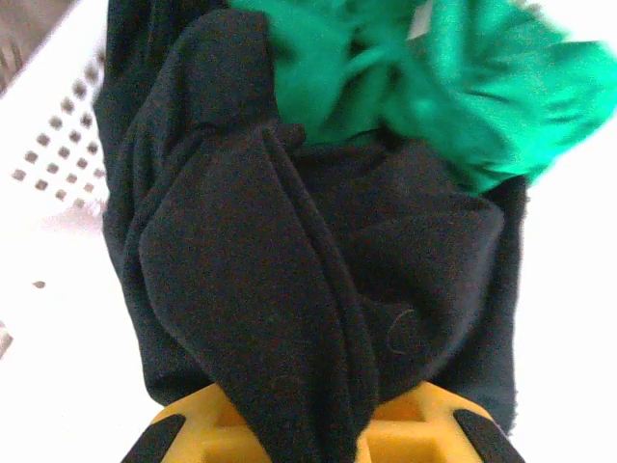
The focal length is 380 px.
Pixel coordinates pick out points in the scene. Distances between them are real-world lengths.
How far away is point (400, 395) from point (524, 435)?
11.18 inches

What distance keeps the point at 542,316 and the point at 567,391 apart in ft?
0.194

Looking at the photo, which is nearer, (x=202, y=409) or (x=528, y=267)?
(x=202, y=409)

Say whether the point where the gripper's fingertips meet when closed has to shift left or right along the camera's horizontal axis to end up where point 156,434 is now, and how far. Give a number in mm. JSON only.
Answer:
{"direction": "left", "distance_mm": 26}

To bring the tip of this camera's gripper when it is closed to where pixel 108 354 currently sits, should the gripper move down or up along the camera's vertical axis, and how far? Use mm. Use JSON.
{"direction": "down", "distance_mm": 52}

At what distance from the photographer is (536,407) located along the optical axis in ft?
0.936

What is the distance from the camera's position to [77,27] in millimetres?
171

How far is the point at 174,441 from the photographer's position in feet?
0.185

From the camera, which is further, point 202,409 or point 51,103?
point 51,103

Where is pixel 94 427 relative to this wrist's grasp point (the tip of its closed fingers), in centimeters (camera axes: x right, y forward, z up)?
(-15.0, 16.1, -10.0)

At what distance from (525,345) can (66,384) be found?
0.339 metres

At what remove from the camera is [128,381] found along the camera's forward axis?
0.260 metres

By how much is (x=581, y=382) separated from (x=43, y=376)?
0.397 metres

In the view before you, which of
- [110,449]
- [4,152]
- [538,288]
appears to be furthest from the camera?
[538,288]

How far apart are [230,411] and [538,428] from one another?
308 mm

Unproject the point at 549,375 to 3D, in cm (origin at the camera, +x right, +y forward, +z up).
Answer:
(18.5, 29.0, -11.2)

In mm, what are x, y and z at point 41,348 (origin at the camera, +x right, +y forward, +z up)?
(-186, 255, -80)

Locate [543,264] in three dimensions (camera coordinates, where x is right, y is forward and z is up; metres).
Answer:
(0.187, 0.300, -0.026)

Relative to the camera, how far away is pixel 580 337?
0.296 metres

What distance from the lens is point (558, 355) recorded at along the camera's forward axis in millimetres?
292

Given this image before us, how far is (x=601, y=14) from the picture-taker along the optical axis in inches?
8.98

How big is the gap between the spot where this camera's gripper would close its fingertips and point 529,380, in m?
0.268

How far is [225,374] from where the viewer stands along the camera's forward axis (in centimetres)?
7.0

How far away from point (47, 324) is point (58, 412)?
0.060 m

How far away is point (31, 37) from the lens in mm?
196

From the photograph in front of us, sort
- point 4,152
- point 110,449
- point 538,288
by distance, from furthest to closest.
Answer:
1. point 538,288
2. point 110,449
3. point 4,152
